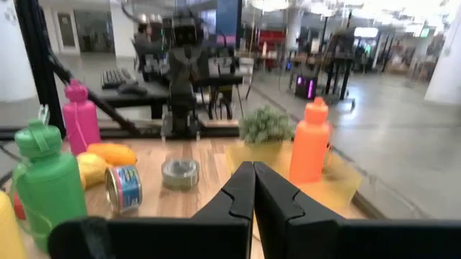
Check: the tin can at pixel (x=124, y=188) lies to the left of the end effector? Format: JSON
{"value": true}

Horizontal alignment with the orange bottle at pixel (x=312, y=128) requires moving which way, left or right? Format: JSON
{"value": "right"}

How far is the orange bottle at pixel (x=312, y=128) beyond where the jaws currently end, along the gripper axis? (Unit: mm) Format: JSON
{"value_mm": 380}

What depth would a depth sensor at the camera report for the tin can at pixel (x=124, y=188)? (Unit: mm) Format: JSON
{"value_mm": 396}

